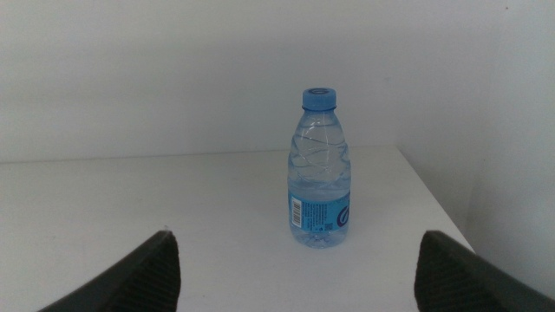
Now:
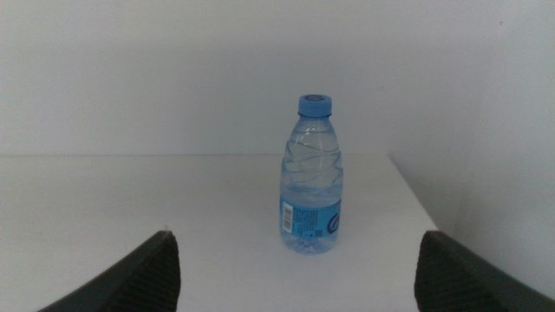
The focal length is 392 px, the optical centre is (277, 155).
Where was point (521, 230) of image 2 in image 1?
[535, 215]
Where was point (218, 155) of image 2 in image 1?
[226, 153]
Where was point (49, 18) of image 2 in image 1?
[53, 25]
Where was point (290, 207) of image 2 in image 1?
[299, 202]
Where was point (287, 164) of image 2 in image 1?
[294, 159]
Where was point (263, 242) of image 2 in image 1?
[273, 238]
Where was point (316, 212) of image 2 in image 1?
[325, 206]
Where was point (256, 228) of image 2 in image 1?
[266, 224]
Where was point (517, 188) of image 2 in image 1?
[529, 173]
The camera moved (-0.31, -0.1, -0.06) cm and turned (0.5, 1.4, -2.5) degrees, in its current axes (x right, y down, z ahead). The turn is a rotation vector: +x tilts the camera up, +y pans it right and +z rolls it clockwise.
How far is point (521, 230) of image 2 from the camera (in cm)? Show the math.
Match in image 1: (535, 215)
Lens distortion: small
Without the rotation = (535, 215) rotated by (-0.5, -1.4, 2.5) degrees = (519, 228)
Parallax in x = 519 - 521 = -2 px, too small to triangulate
Depth by eye ~ 51.2 cm
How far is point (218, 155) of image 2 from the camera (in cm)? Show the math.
Match in image 1: (226, 153)
Lens distortion: small
Without the rotation = (226, 153) rotated by (-0.5, -1.4, 2.5) degrees = (216, 154)
Parallax in x = 216 - 218 = -2 px, too small to triangulate
Depth by eye ~ 65.5 cm
